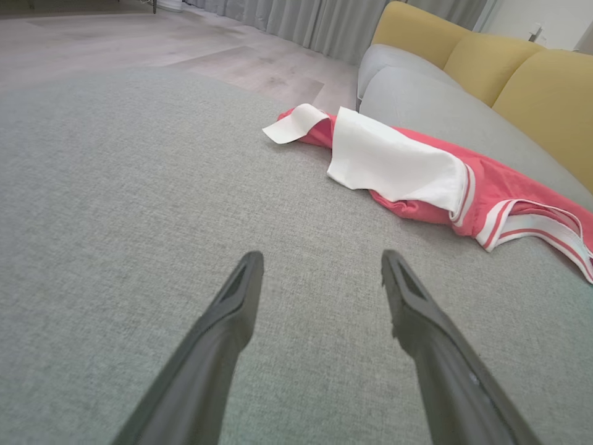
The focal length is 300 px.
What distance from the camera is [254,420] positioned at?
0.403 ft

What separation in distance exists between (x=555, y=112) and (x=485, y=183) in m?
1.060

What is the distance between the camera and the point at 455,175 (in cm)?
22.4

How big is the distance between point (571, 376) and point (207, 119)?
35.0cm

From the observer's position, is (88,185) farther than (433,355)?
Yes

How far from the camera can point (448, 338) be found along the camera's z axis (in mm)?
67

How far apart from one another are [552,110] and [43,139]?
54.06 inches

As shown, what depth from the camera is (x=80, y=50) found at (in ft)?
4.598

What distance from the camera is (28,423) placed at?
109 millimetres

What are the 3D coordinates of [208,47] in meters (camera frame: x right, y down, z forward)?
(-0.574, -1.147, 2.067)

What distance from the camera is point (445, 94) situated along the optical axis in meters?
1.026

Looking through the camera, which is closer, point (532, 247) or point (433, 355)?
point (433, 355)

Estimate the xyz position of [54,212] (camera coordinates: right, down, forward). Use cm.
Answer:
(-13.3, -0.5, 17.3)

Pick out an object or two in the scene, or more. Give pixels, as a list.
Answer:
- jersey (481, 191)

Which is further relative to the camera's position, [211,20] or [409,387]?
[211,20]

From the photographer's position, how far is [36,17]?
1.612 meters

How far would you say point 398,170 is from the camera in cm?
24.5

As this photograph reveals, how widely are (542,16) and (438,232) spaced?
2.470 m
